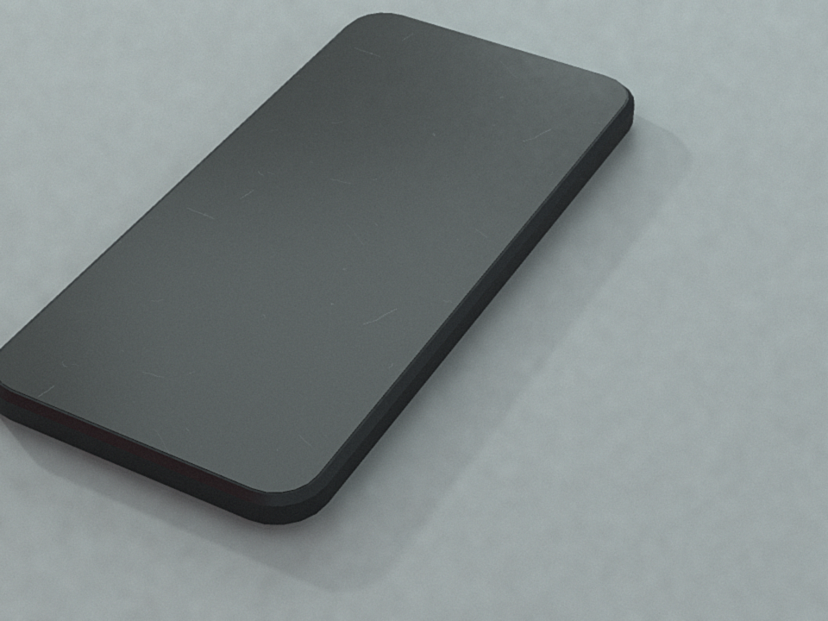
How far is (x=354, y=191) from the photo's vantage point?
433 millimetres

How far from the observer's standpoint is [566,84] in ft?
1.524

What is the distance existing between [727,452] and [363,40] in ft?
0.504

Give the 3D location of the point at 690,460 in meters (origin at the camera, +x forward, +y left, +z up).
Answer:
(0.381, -0.054, -0.029)

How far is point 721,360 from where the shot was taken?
402mm

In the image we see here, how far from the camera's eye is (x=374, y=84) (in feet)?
1.524

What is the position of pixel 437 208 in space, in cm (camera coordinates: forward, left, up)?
(42.8, -0.5, 2.2)

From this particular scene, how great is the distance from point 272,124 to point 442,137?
0.130 ft

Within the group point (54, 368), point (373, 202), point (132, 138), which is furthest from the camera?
point (132, 138)

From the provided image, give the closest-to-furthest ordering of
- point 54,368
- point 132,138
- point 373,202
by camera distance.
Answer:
point 54,368
point 373,202
point 132,138

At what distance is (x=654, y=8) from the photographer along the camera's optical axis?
0.506 m

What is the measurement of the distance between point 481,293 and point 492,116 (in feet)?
0.205

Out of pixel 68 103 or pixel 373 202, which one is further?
pixel 68 103

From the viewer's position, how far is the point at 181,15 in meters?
0.503

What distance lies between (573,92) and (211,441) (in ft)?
0.459

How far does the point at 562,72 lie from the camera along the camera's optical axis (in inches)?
18.44

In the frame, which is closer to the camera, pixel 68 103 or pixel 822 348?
pixel 822 348

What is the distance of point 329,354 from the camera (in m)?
0.391

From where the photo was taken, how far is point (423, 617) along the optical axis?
0.350 metres

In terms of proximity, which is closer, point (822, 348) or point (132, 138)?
point (822, 348)

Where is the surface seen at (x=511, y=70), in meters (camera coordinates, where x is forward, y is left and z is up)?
(0.469, -0.023, 0.058)

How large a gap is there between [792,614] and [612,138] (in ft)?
0.460

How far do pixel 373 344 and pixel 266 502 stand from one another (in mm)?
47
